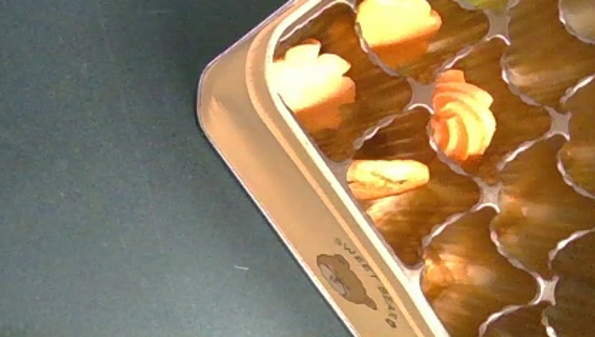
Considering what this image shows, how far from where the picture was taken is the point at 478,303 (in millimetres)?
243

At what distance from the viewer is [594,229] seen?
0.252m

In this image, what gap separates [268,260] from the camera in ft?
0.797

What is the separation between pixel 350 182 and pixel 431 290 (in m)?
0.065

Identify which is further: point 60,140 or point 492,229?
point 492,229

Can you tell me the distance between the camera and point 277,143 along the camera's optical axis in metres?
0.198

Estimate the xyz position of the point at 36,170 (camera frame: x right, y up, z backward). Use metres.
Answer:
(-0.089, -0.001, -0.201)

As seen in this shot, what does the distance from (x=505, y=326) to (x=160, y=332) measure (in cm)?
12.9

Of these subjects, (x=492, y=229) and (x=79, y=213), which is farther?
(x=492, y=229)

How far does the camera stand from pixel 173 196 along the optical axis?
225 mm

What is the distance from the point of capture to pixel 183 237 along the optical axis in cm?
22.6

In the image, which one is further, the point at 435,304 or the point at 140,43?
the point at 435,304

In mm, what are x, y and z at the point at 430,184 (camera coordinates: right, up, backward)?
(46, -6, -232)

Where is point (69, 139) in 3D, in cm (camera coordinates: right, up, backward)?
(-8.0, 1.0, -20.8)

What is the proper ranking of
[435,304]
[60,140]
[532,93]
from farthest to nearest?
[532,93] → [435,304] → [60,140]

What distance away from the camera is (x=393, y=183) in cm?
22.5

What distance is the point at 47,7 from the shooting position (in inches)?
8.17

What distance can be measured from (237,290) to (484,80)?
0.121 m

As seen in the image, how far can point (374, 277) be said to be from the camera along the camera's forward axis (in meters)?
0.215

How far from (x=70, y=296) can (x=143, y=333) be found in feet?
0.098

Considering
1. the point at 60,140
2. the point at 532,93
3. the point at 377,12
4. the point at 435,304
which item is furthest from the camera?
the point at 532,93

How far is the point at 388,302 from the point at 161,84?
0.112 meters
